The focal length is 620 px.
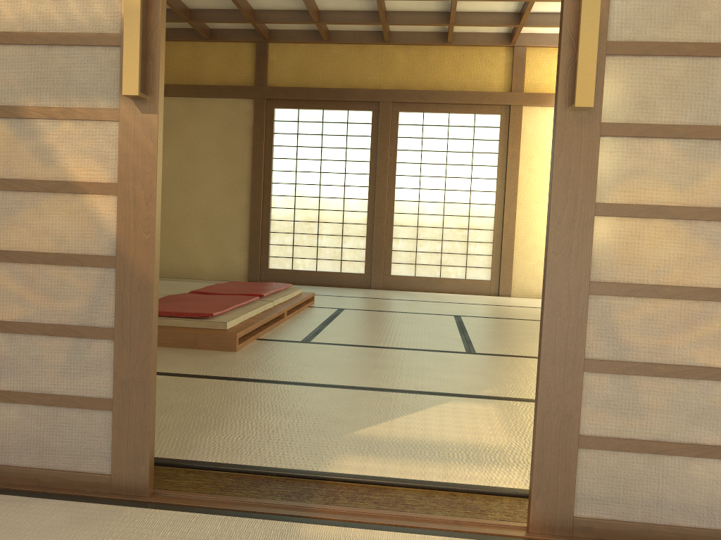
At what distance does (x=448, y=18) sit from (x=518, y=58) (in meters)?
1.09

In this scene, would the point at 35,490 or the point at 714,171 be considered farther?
the point at 35,490

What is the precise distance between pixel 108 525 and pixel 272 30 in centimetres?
693

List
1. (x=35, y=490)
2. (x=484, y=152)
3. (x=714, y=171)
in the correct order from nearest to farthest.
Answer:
1. (x=714, y=171)
2. (x=35, y=490)
3. (x=484, y=152)

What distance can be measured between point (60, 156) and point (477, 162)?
6.25m

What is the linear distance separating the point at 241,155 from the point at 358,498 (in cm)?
646

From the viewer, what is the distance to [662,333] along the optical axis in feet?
4.67

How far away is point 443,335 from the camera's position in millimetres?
4306

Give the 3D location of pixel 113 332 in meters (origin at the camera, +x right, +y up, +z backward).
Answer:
(-0.62, -0.16, -1.56)

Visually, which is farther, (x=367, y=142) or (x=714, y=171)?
(x=367, y=142)

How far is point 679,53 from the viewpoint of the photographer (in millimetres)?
1382

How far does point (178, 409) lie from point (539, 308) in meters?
4.64

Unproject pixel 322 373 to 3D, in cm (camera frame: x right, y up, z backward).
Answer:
(-18, -50, -300)

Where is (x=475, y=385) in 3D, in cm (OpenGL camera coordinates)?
(53, -54, -289)

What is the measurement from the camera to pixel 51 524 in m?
1.41

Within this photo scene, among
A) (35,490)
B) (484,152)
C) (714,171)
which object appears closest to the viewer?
(714,171)

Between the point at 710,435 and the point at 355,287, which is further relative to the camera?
the point at 355,287

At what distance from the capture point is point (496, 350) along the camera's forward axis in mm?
3814

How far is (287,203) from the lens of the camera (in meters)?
7.60

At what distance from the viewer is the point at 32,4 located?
154 centimetres

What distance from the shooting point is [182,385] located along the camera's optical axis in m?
2.65

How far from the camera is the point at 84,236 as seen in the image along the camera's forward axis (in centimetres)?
156

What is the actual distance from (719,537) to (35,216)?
1.80 m
